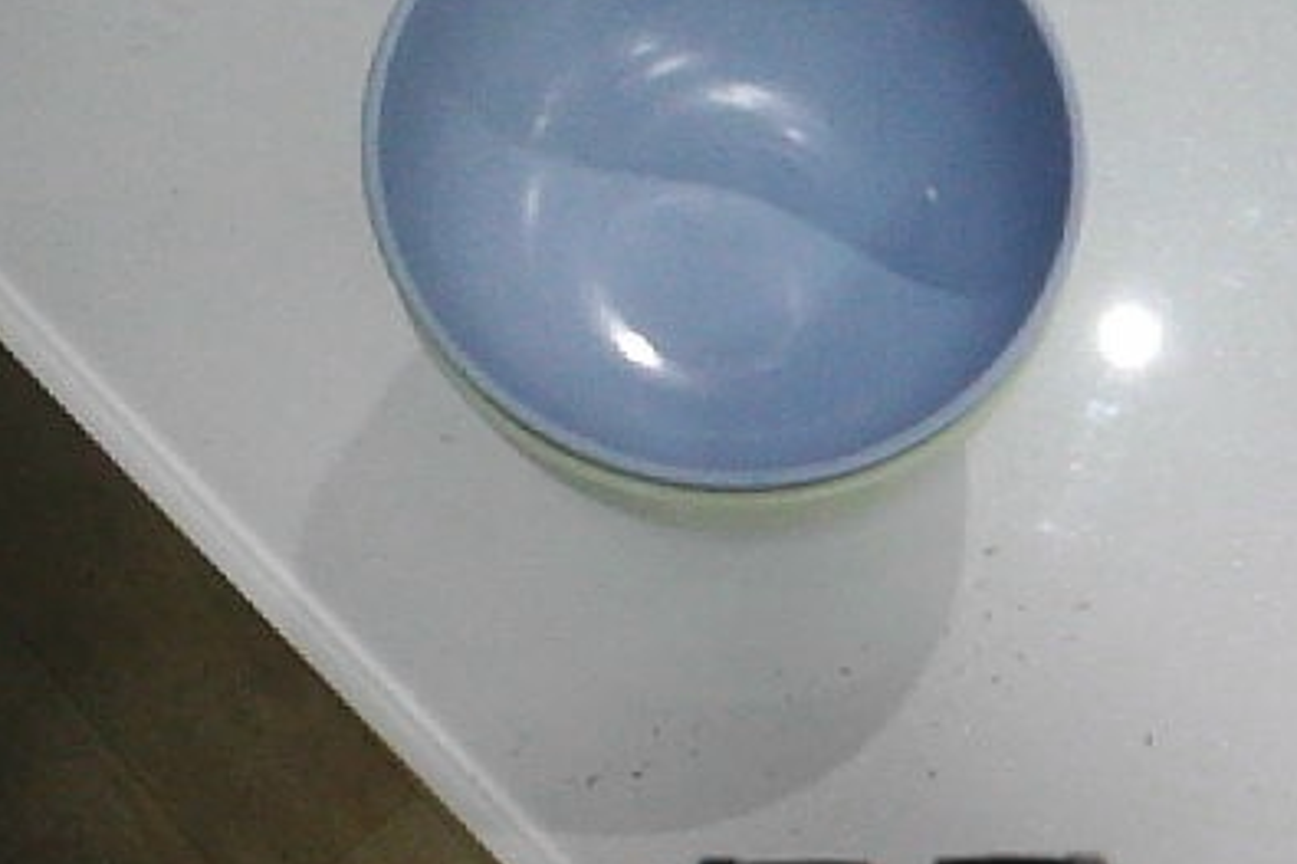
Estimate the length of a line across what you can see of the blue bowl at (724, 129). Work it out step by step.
True size ≈ 13.2 cm
Opposite edges: (383, 47), (1053, 270)
Apparent size = √((1053 − 383)² + (270 − 47)²) = 706 px
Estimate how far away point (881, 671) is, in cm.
34.3
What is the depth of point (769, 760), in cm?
33.4
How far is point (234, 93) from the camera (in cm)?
39.0
